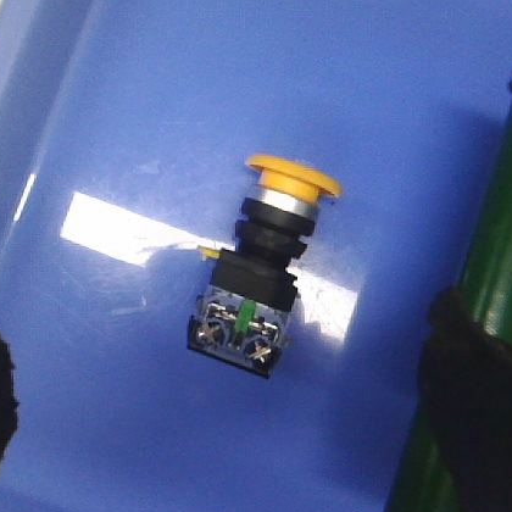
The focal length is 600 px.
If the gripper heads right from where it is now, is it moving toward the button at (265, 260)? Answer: yep
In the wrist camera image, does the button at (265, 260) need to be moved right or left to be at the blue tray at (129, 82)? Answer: left
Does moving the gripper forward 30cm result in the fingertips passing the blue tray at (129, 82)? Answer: yep
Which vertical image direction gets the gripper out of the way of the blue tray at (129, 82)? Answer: down
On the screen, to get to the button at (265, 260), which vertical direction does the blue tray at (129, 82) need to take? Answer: down
